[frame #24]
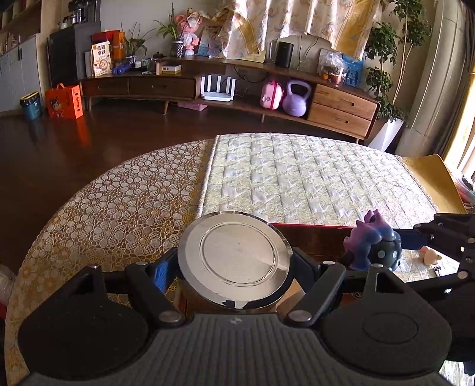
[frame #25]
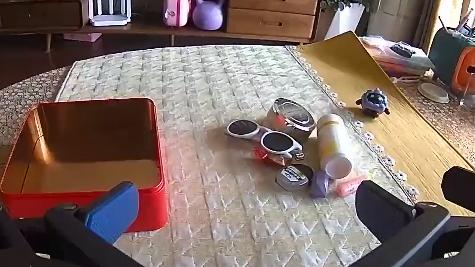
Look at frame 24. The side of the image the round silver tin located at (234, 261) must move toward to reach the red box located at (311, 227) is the right.
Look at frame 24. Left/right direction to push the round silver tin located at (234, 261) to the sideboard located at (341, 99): right.
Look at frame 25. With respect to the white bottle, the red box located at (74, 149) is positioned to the left in the frame.
